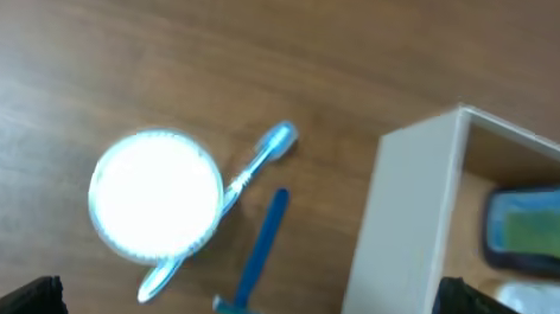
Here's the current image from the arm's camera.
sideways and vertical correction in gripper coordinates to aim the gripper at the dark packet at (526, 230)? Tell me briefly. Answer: Shift 240 millimeters to the right and 129 millimeters down.
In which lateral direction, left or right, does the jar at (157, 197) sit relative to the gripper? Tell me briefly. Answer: From what I can see, left.
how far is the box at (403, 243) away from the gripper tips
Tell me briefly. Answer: That's about 225 millimeters.
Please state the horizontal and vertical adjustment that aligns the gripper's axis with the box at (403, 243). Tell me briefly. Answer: Go 114 millimeters to the right and 110 millimeters down.
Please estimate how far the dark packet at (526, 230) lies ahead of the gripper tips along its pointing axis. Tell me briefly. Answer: It's 201 millimeters.
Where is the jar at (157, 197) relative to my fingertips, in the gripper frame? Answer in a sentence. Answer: The gripper should go 56 millimeters to the left, 51 millimeters down and 129 millimeters forward.
